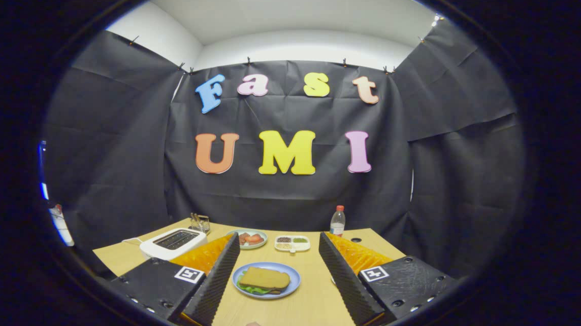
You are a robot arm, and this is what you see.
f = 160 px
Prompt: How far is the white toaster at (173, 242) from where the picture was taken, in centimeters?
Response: 28.3

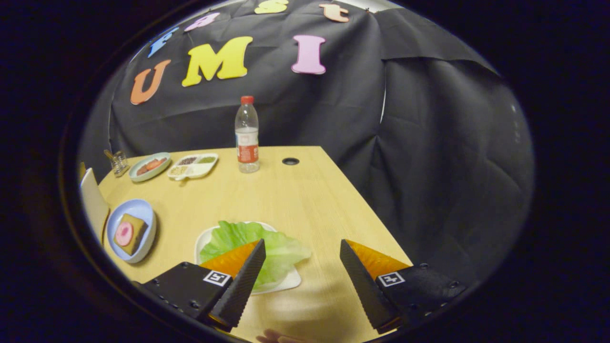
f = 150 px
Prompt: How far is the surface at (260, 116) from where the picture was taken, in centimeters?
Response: 66.8

